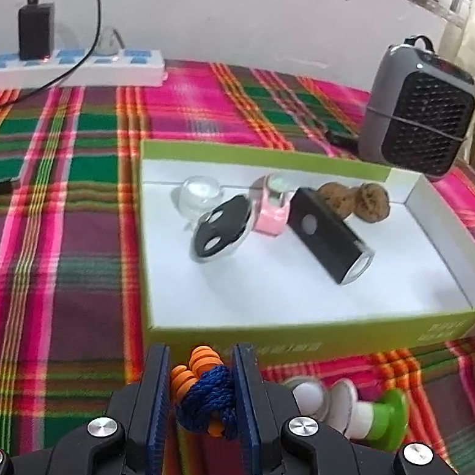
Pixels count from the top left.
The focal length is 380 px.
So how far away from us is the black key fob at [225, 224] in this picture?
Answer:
~20.1 cm
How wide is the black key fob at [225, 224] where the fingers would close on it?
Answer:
~2.3 cm
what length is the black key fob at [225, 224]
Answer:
~3.9 cm
